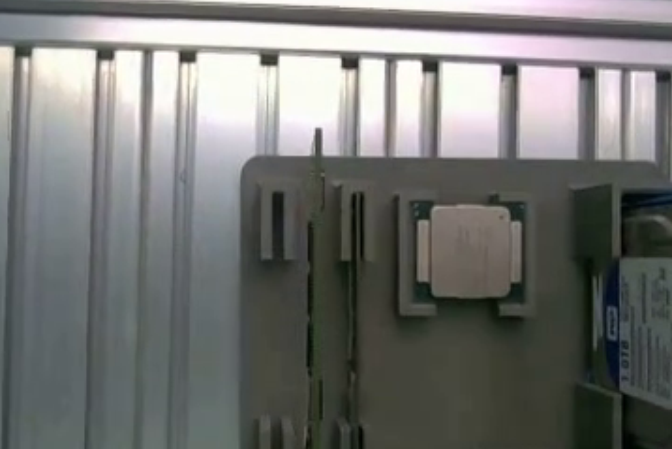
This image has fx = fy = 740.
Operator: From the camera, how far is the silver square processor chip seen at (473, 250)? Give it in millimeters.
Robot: Its depth is about 341 mm.
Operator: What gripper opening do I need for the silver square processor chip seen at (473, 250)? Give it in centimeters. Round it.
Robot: That'd be about 4 cm.
